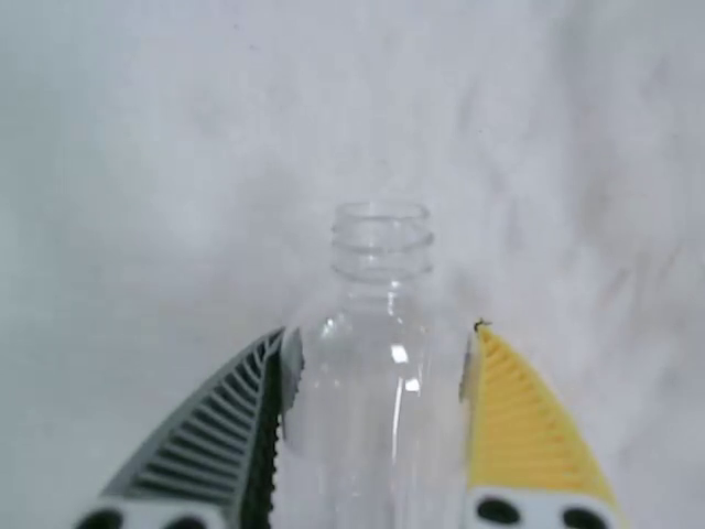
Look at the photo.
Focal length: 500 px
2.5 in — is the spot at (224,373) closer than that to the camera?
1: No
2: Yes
1
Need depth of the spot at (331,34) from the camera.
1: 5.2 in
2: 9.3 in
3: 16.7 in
1
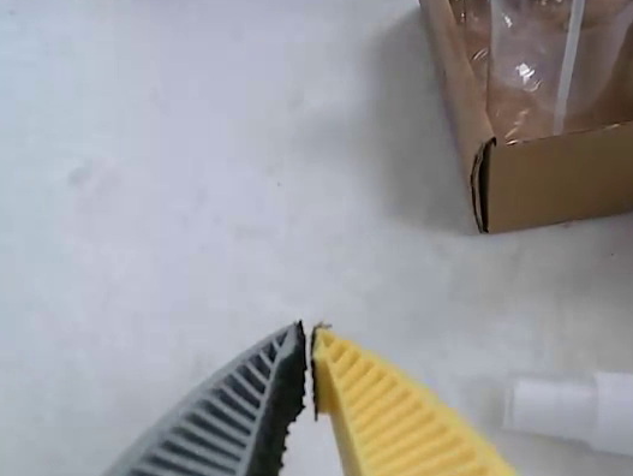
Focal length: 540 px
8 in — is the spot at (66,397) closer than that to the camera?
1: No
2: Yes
1
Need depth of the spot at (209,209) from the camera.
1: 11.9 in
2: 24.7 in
1
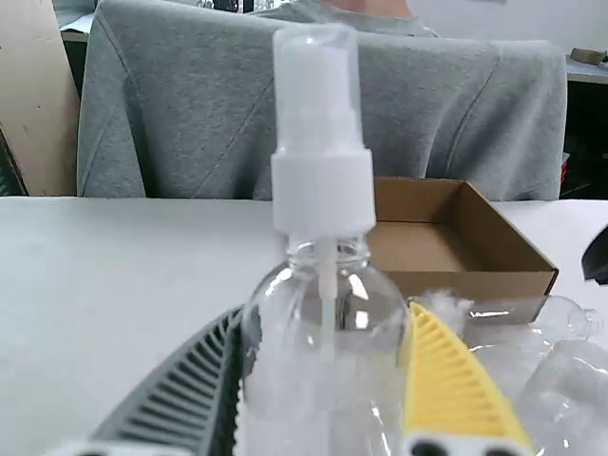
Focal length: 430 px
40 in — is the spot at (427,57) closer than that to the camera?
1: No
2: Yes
2
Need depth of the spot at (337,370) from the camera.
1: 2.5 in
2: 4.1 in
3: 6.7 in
2
